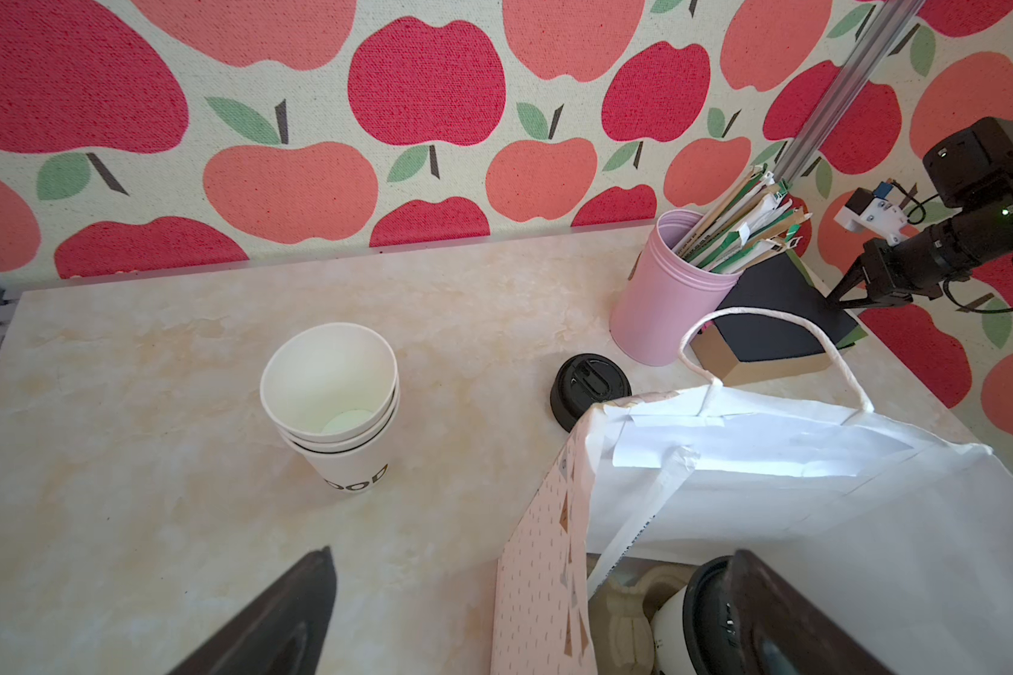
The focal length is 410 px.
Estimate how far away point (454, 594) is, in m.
0.349
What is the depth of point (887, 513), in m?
0.239
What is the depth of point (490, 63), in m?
0.488
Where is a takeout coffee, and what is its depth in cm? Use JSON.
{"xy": [680, 628], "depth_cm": 27.1}
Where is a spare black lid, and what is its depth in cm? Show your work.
Pixel: (588, 383)
Opposite edges: (550, 406), (617, 366)
Span in the image = √((617 - 550)² + (406 - 366)²) = 78 px
True span ≈ 9.0 cm
Depth = focal length × true span / span in the image = 410 × 9.0 / 78 = 47.3 cm
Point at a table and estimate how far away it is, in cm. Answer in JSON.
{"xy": [147, 484], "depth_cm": 35.1}
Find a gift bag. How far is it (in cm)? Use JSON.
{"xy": [836, 516], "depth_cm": 26.5}
